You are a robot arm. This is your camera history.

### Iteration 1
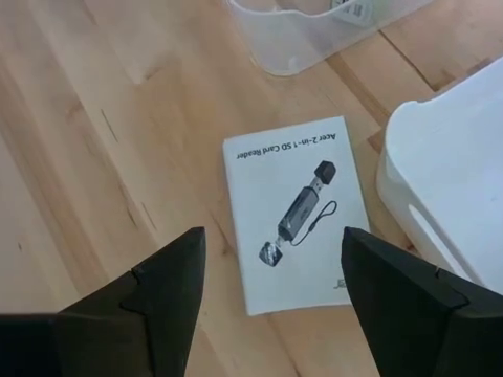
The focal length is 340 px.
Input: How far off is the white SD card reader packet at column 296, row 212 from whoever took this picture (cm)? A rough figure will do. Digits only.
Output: 22
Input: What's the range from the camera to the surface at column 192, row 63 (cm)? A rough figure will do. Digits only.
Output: 27

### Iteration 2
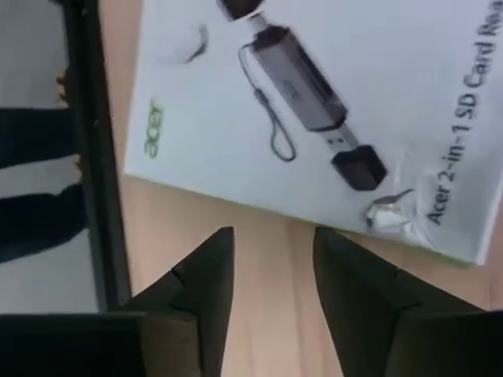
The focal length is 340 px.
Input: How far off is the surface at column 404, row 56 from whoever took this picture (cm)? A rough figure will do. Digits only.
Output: 10
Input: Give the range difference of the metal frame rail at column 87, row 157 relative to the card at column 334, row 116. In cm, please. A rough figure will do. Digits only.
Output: 4

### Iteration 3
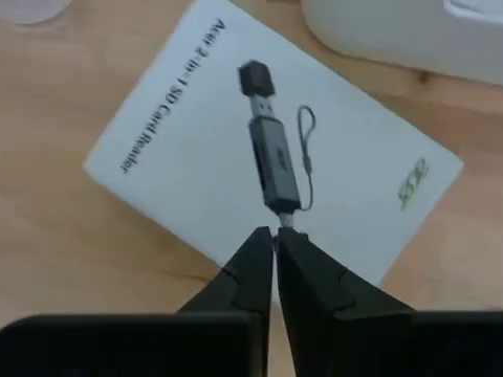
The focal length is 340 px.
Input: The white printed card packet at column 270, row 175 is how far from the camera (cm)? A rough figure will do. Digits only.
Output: 12

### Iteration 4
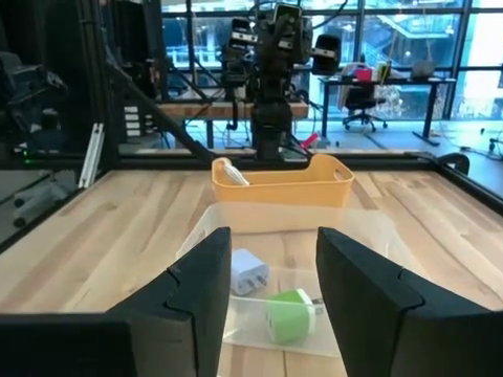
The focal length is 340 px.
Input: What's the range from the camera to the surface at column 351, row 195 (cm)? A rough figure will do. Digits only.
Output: 63
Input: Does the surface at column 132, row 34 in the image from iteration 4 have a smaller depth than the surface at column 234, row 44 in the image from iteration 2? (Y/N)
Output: N
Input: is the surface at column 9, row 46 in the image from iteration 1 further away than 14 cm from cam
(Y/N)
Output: Y
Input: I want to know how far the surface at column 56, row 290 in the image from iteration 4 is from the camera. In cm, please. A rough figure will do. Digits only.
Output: 37
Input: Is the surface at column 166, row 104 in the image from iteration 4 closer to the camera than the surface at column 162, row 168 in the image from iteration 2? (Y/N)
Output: N
